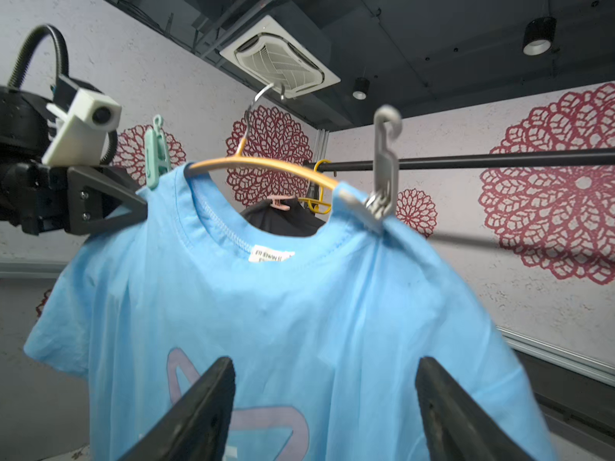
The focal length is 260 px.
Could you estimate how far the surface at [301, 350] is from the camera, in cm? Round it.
approx. 17 centimeters

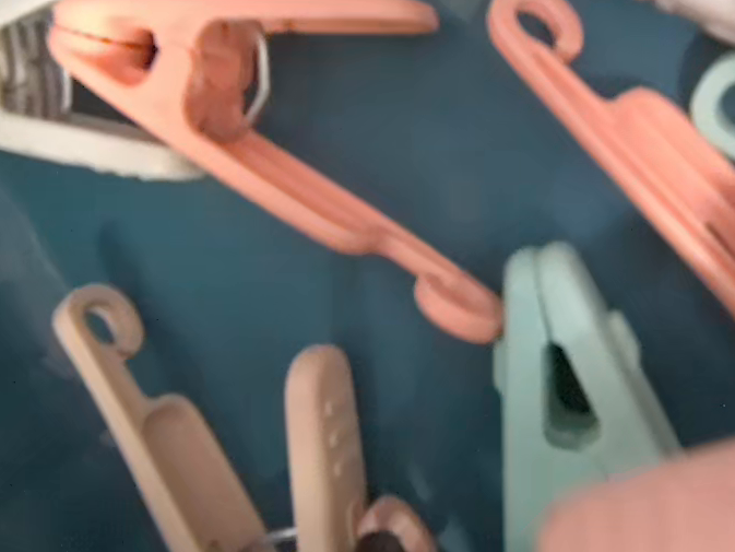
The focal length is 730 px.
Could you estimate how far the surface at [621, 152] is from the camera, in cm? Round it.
approx. 9 centimeters

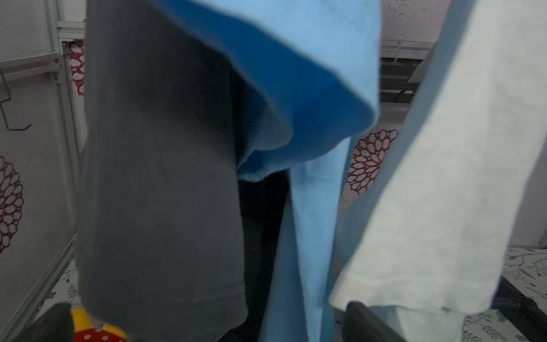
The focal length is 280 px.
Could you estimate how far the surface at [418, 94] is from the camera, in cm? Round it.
approx. 14 centimeters

